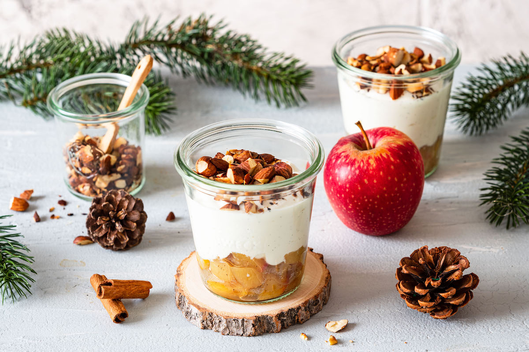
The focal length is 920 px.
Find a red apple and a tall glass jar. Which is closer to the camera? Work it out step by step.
Red apple: pixel (375, 180), depth ≈ 60.4 cm
Tall glass jar: pixel (251, 212), depth ≈ 53.3 cm
Comparison: 53.3 < 60.4
Answer: tall glass jar
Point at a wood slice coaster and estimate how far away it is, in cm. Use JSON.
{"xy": [246, 312], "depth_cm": 56.0}
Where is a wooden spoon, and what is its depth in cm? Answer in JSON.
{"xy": [126, 101], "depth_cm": 67.4}
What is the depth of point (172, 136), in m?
0.760
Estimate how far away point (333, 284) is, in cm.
60.2
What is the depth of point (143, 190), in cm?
69.8
